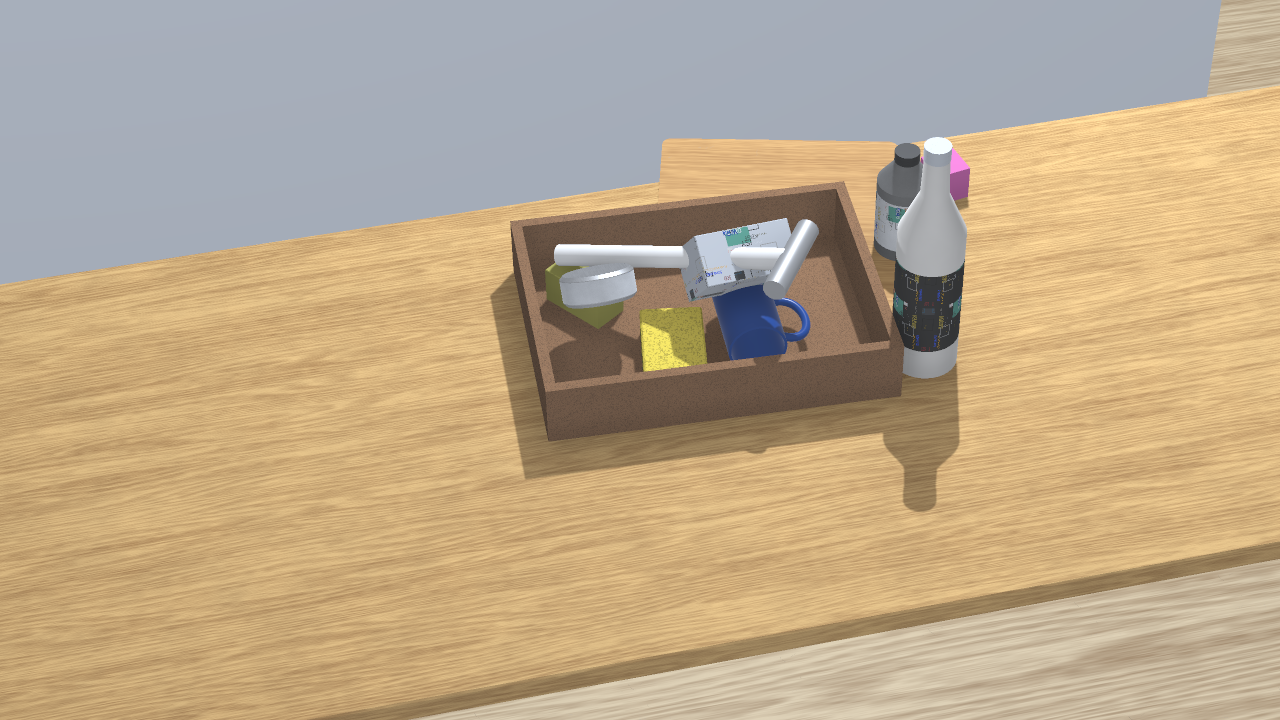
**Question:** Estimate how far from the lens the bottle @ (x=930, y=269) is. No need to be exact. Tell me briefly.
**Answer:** The bottle @ (x=930, y=269) appears at a camera distance of 2.9 m.

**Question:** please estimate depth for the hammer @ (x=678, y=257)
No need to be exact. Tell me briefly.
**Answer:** Measured from the camera, the hammer @ (x=678, y=257) is 3.0 m away.

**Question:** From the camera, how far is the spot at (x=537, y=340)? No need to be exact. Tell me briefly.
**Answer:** From the lens, the spot at (x=537, y=340) is about 2.9 m away.

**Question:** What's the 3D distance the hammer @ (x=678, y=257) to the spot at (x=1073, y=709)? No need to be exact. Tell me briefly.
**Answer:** From the hammer @ (x=678, y=257) to the spot at (x=1073, y=709) it is 1.2 m.

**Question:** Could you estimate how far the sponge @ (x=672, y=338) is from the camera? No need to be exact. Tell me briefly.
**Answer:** Measured from the camera, the sponge @ (x=672, y=338) is 3.0 m away.

